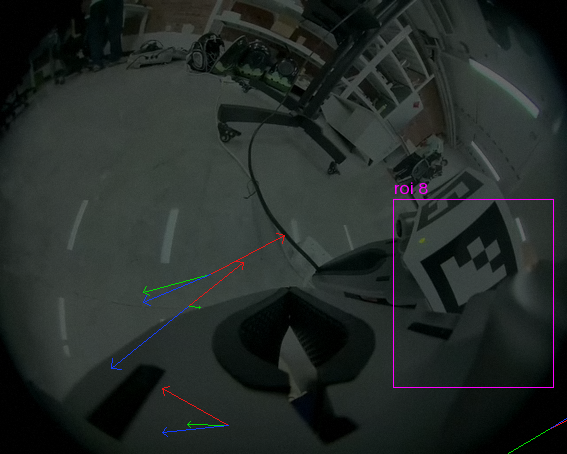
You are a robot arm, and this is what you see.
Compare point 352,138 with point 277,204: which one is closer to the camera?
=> Point 277,204 is closer.
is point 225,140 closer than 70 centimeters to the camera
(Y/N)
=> Y.
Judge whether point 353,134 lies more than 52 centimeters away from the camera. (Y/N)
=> Y.
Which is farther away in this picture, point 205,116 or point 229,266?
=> My answer is point 205,116.
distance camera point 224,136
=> Its depth is about 34.8 centimeters.
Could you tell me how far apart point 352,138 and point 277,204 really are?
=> My estimate is 120.7 centimeters.
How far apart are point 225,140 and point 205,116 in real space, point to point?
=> Around 18.9 centimeters.
